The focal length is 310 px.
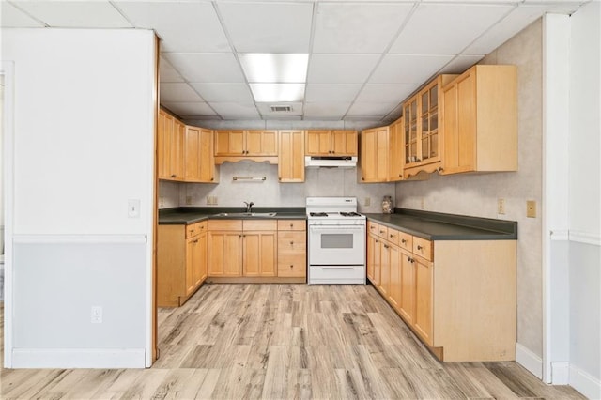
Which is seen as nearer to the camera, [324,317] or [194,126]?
[324,317]

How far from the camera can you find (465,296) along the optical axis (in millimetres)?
2404

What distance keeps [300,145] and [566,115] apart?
3.23 m

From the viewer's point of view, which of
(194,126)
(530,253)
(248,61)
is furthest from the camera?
(194,126)

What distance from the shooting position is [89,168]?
91.6 inches

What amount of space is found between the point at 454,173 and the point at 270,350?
2.15m

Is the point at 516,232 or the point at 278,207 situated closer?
the point at 516,232

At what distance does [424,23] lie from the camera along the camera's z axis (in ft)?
7.18

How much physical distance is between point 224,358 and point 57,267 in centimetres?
143

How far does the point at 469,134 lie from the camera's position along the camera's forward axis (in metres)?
2.46

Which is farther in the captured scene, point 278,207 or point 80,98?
point 278,207

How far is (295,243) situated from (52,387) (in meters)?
2.94

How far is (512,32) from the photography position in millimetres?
2320

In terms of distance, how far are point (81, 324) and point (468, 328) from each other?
9.60 ft

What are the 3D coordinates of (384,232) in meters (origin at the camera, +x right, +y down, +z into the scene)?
(0.98, 0.38, 3.67)

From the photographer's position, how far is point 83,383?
6.97ft

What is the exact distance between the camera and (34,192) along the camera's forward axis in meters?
2.30

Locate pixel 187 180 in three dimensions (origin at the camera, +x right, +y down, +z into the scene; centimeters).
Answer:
(-157, -27, 434)

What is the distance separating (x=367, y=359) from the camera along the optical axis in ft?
7.98

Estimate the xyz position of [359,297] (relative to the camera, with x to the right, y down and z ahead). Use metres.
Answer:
(0.73, 1.21, 3.89)

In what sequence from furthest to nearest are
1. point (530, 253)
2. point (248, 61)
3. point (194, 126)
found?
point (194, 126)
point (248, 61)
point (530, 253)

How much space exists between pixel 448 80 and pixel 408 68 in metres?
0.37

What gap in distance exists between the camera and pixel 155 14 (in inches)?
82.7
